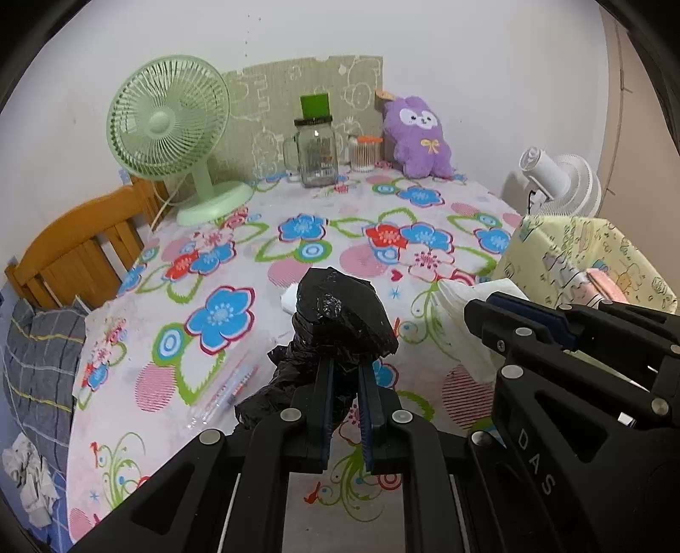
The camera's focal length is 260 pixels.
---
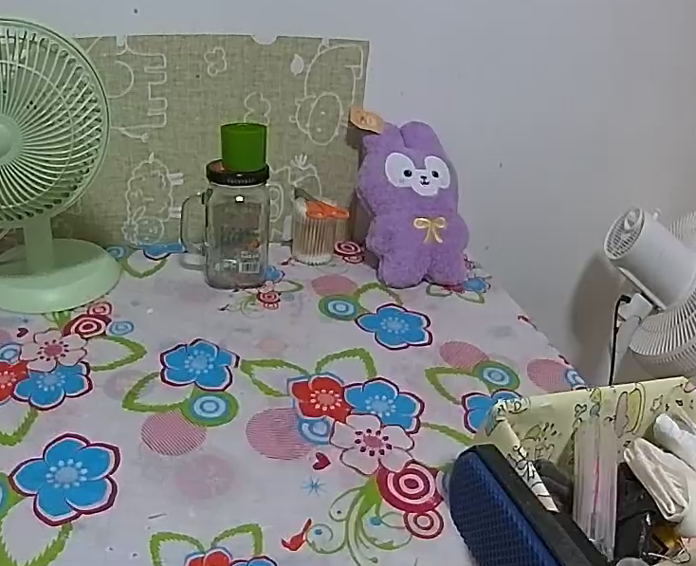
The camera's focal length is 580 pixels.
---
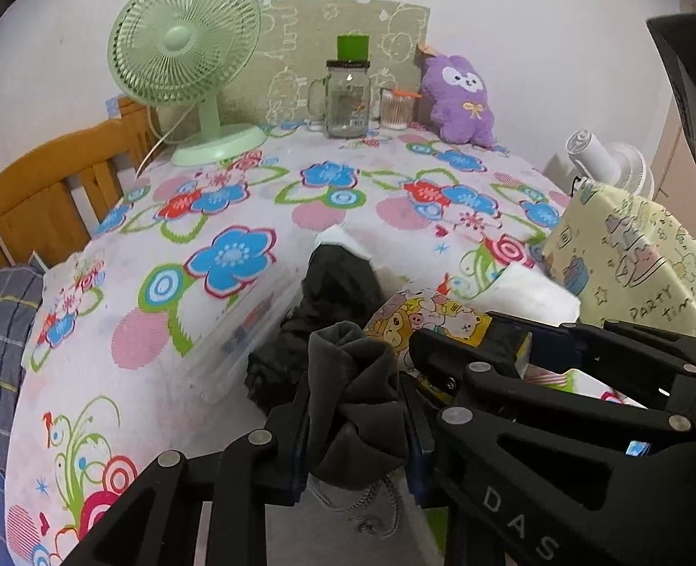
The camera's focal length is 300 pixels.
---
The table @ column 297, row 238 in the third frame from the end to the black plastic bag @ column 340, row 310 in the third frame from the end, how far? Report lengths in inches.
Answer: Roughly 10.1 in
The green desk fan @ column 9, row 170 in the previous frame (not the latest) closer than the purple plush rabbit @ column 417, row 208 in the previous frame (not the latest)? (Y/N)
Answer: Y
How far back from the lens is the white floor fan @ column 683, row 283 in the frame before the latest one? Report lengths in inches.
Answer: Roughly 31.9 in
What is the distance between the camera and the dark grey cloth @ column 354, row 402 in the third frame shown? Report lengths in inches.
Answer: Roughly 3.3 in
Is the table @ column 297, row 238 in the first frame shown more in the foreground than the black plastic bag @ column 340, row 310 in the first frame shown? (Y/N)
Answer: N
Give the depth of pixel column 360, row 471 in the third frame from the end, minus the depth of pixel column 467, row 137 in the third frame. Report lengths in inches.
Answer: -13.4 in
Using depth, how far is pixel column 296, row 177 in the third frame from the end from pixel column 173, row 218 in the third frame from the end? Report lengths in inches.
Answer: Roughly 11.4 in
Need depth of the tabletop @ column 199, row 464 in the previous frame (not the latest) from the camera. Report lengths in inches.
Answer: Roughly 16.4 in
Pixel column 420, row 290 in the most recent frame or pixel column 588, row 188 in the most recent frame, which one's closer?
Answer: Pixel column 420, row 290 in the most recent frame
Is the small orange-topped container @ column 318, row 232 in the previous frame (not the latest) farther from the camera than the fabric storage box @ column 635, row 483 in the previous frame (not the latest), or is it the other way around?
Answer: The small orange-topped container
